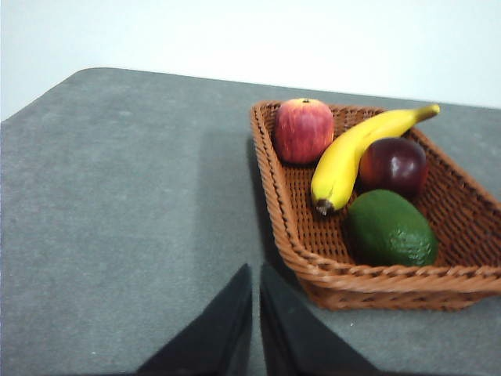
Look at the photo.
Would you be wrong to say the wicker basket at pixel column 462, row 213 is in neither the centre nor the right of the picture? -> yes
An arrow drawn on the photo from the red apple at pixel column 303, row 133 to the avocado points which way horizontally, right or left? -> right
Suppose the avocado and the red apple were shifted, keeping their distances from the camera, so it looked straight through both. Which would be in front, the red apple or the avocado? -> the avocado
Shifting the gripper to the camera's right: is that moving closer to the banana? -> yes
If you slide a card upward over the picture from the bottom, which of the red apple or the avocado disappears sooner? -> the avocado
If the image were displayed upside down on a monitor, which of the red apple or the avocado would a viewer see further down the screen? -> the red apple
